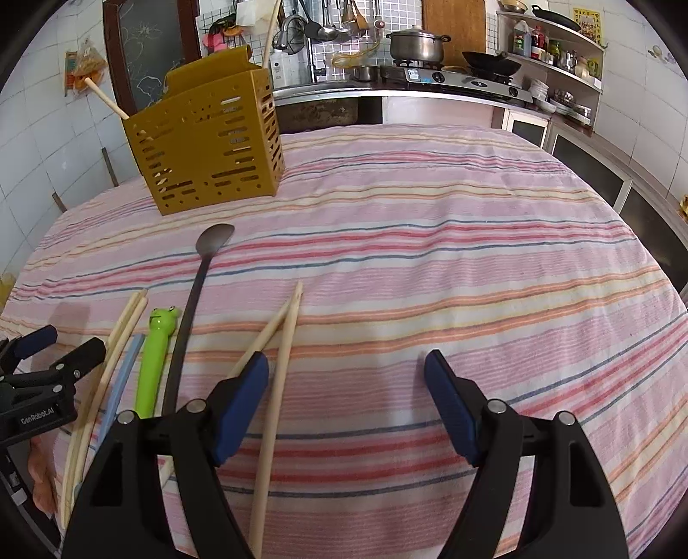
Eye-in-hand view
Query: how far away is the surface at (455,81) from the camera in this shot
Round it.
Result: 31 inches
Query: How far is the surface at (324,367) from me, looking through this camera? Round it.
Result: 5 inches
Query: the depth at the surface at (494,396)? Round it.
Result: 4 inches
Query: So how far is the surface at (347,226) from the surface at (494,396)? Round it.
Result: 6 inches
